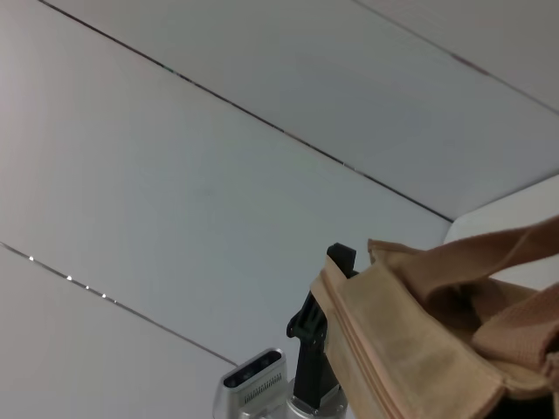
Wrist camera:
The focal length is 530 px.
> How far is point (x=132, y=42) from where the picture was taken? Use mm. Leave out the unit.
1004
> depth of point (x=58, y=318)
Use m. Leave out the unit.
0.879
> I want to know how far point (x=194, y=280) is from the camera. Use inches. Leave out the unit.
36.4
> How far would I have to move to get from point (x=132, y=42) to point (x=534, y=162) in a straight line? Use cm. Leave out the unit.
73.1
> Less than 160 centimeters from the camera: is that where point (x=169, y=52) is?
Yes
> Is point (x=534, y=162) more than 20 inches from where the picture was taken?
Yes
